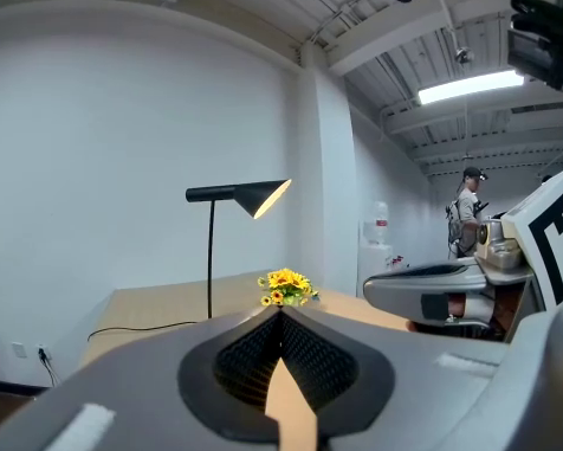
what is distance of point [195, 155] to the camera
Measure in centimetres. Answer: 93.5 cm
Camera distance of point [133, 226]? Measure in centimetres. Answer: 74.8 cm
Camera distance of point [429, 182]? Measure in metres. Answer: 4.457 m
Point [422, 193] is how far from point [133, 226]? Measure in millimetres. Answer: 5918 mm
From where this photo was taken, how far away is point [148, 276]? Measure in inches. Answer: 31.2 in
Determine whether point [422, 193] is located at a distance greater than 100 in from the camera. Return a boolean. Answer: true
